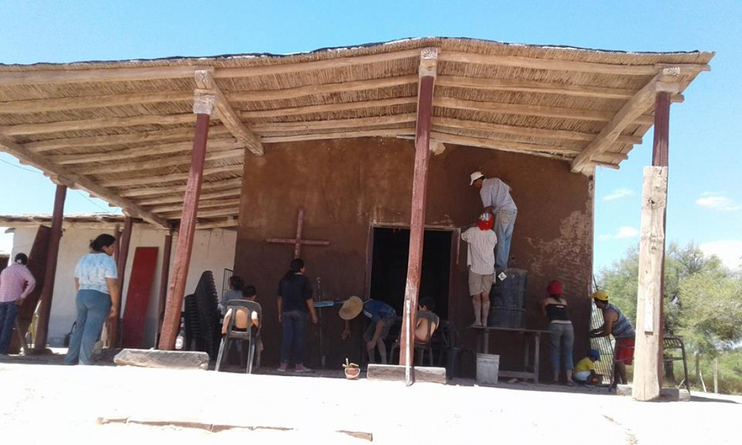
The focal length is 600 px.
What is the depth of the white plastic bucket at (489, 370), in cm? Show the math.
Opposite edges: (487, 353), (487, 384)
True size ≈ 36.7 cm
Size in the image = 384 - 353 = 31 px
Depth = focal length × true size / size in the image = 600 × 36.7 / 31 = 710.3 cm
